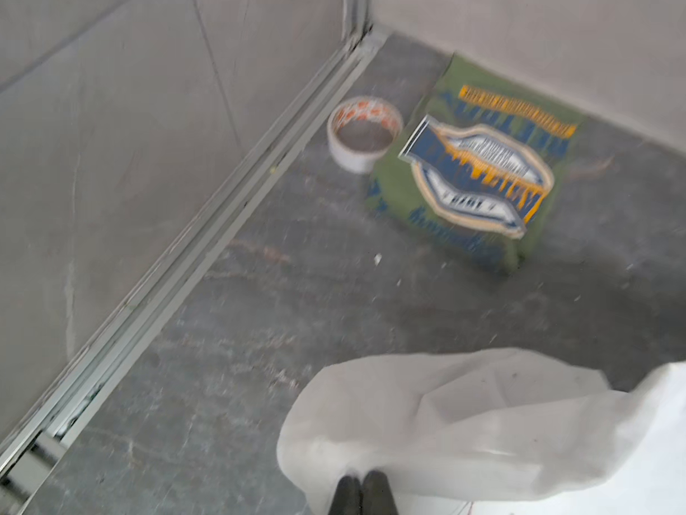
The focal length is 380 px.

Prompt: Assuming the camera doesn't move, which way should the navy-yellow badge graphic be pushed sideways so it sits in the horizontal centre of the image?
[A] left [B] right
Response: [A]

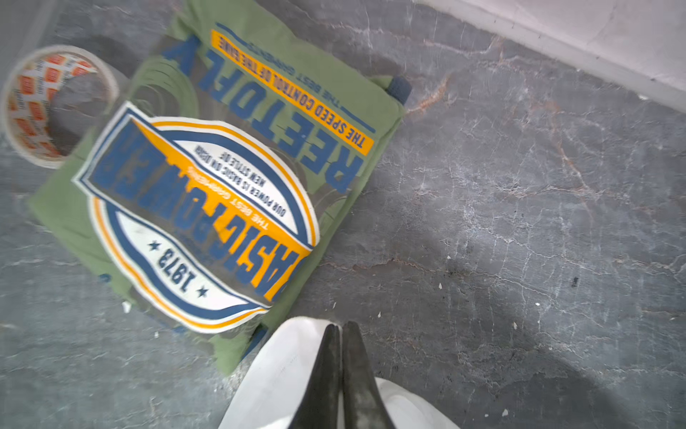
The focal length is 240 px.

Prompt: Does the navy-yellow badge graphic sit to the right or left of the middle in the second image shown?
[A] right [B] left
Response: [B]

